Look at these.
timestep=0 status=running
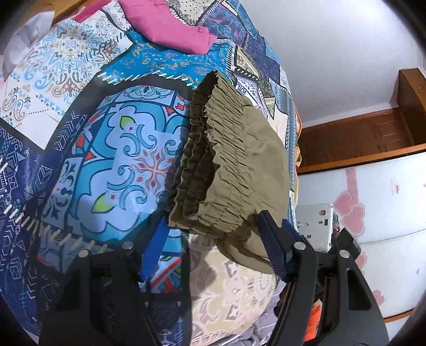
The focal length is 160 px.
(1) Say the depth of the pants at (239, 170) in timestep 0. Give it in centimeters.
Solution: about 12.2 cm
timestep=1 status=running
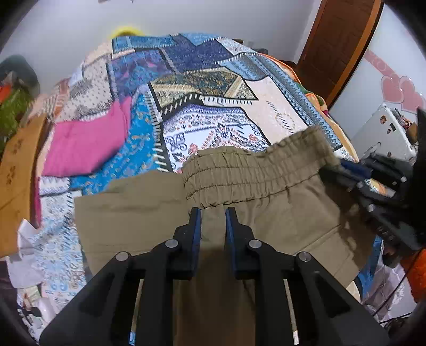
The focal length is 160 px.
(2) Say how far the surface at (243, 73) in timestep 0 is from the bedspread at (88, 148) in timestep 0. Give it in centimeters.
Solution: about 34.1 cm
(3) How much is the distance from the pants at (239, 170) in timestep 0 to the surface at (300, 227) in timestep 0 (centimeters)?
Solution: about 112.7 cm
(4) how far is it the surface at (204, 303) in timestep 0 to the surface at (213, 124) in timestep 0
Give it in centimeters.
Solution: about 14.9 cm
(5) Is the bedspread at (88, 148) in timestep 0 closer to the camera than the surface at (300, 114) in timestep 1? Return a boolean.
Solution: true
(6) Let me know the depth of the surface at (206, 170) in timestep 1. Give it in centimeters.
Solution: about 15.2 cm
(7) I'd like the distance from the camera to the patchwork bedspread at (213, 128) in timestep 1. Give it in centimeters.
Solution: about 24.5 cm
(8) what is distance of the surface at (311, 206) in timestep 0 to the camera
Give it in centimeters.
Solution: about 103.7 cm
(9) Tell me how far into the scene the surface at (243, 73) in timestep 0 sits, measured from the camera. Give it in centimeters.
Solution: about 32.0 cm
